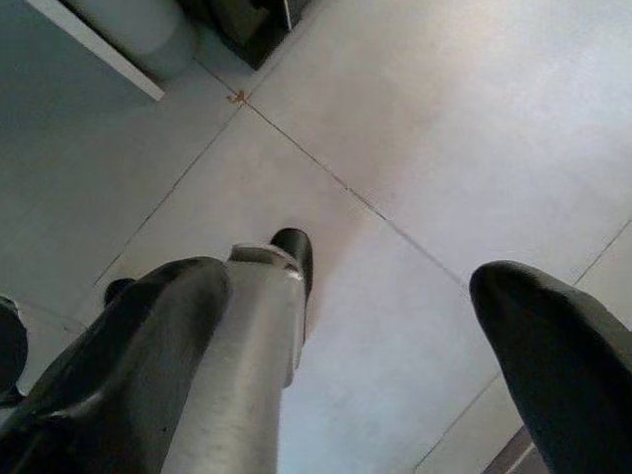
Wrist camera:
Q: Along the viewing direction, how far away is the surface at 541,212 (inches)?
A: 24.0
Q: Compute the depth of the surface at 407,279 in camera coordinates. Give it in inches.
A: 24.3
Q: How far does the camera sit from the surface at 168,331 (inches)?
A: 2.8
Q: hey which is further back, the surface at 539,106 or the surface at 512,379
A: surface at 539,106
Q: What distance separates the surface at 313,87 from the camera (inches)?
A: 24.3
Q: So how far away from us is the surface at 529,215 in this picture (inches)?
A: 24.0
